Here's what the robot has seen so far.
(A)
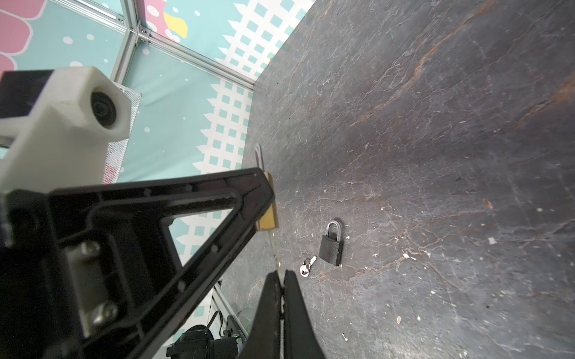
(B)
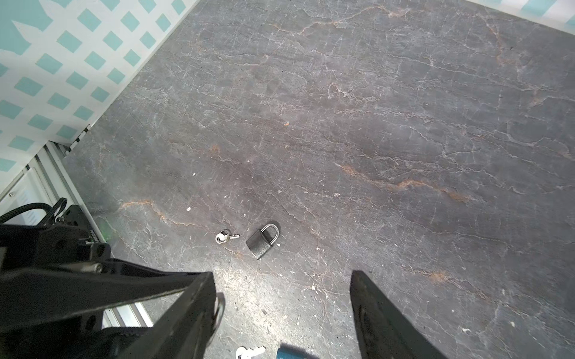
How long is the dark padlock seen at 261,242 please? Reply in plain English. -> Measured along its longest side, the dark padlock seen at 261,242 is about 51 millimetres.
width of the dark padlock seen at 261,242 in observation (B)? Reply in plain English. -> Measured across, the dark padlock seen at 261,242 in observation (B) comes to 33 millimetres.
